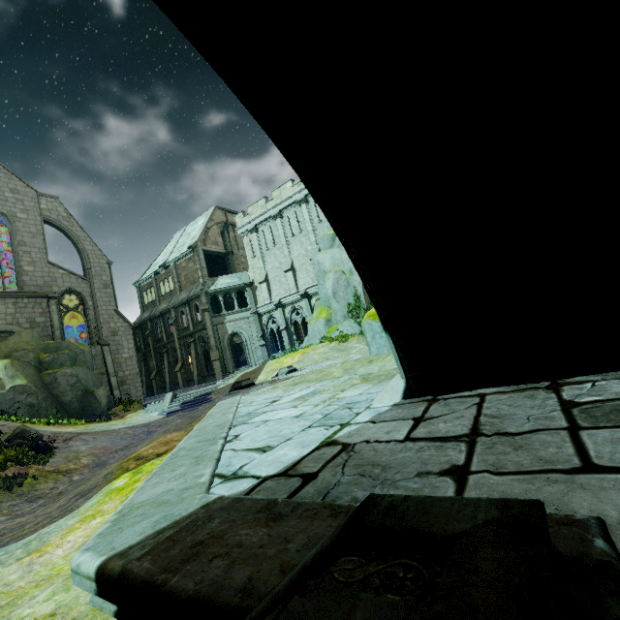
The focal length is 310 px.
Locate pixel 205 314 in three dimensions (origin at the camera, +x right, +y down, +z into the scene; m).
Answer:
(-10.48, 0.44, 31.20)

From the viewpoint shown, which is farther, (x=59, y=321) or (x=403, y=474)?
(x=59, y=321)

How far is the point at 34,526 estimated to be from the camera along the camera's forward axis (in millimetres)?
6582

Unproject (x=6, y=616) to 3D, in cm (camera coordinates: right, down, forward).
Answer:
(-316, 319, 322)

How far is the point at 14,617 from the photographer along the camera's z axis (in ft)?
10.4

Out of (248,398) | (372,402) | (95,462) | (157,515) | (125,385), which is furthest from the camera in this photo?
(125,385)

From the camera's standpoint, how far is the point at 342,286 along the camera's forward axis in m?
24.2

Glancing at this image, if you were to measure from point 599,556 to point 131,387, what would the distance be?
1323 inches

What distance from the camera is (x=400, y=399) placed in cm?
368

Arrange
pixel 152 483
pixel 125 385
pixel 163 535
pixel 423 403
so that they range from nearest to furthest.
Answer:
pixel 163 535
pixel 152 483
pixel 423 403
pixel 125 385

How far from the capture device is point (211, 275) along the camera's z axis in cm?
4984

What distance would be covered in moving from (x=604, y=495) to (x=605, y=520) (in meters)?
0.17

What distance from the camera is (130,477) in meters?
7.28

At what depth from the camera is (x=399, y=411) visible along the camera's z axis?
320 centimetres

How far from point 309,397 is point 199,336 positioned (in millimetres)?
28723

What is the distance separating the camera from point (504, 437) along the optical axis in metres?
1.95

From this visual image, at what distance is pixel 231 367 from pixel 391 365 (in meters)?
26.3

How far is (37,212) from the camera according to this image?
26.8 meters

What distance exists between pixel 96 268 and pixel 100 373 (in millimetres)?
9979

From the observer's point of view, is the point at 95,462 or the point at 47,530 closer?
the point at 47,530

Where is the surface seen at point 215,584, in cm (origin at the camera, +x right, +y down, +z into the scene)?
(-37, 108, 122)

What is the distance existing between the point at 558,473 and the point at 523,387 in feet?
5.67

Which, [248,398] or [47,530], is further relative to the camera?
[248,398]
